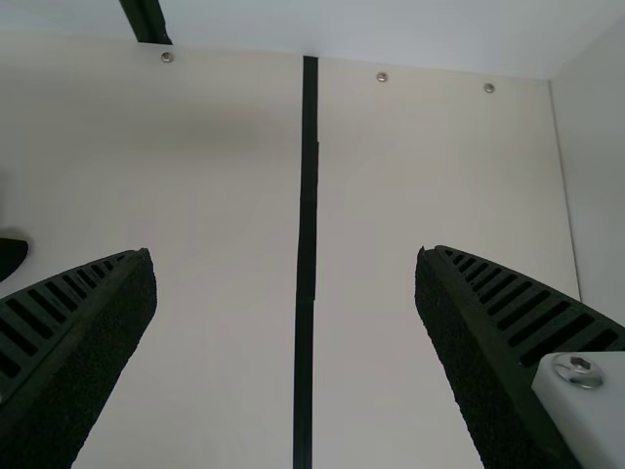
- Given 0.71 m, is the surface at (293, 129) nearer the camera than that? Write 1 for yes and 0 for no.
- 1
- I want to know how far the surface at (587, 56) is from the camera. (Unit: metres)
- 0.44 m
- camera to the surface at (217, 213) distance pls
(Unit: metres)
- 0.40 m
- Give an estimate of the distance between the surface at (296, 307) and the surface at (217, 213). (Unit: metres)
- 0.13 m
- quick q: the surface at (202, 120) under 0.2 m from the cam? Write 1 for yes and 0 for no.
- 0
